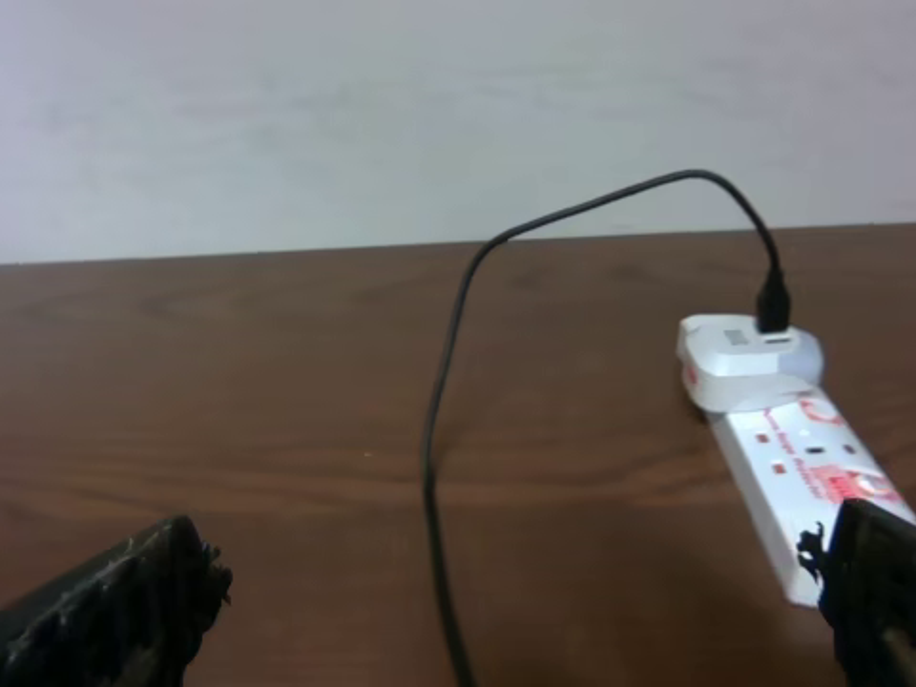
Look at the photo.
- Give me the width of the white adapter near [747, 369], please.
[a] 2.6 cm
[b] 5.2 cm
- [b] 5.2 cm
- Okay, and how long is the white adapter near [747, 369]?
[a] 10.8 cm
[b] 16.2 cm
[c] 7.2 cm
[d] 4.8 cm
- [c] 7.2 cm
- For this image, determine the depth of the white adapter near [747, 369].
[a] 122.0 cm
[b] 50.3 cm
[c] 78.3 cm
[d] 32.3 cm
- [d] 32.3 cm
